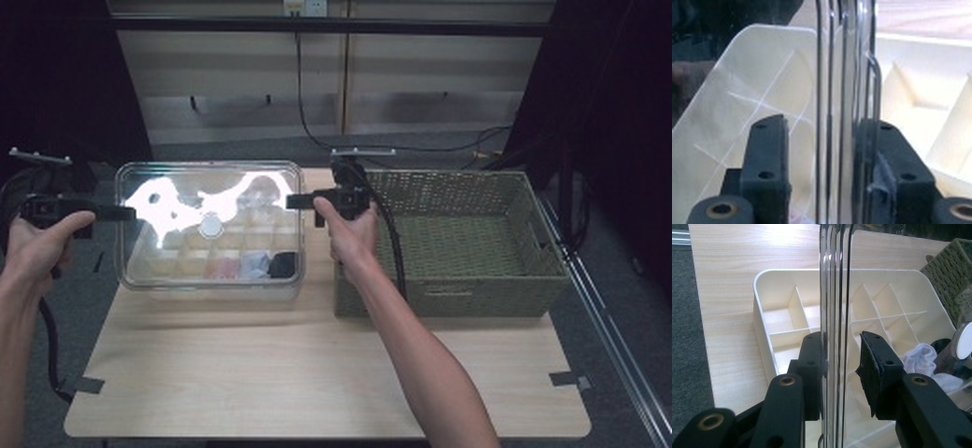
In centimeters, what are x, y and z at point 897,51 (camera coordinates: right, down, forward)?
(5.1, -4.1, 27.3)

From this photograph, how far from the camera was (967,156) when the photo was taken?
26.8 centimetres

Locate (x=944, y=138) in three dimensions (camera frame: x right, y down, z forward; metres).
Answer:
(0.073, 0.016, 0.243)

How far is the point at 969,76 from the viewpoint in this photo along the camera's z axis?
247 millimetres

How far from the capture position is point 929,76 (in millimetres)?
274

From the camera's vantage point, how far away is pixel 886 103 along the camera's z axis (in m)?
0.293

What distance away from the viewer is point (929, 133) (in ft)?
0.959

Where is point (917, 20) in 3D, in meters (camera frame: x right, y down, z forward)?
(0.086, -0.084, 0.369)

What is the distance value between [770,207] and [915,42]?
0.654 ft

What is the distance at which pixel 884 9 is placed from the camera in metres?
0.403

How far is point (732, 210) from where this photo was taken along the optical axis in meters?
0.070

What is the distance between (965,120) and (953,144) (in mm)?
17

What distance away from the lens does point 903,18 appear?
1.250 feet

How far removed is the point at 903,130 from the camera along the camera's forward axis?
0.304 metres
